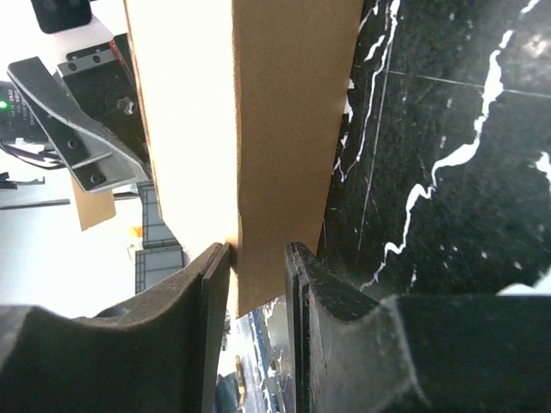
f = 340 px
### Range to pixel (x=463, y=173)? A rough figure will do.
79 millimetres

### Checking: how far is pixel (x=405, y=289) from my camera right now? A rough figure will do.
107 millimetres

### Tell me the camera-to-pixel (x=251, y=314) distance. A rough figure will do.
441 millimetres

